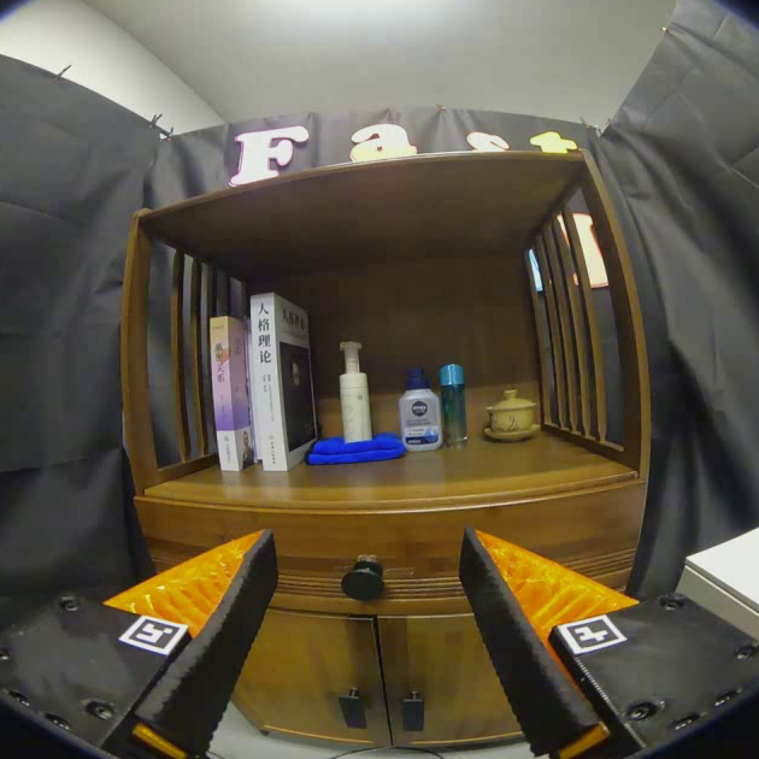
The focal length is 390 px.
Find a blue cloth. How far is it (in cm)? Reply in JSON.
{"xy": [333, 452], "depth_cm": 52.8}
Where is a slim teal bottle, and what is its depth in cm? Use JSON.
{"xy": [449, 377], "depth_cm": 58.3}
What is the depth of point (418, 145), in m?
1.493
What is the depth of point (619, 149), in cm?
116.3
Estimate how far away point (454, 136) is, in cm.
148.8
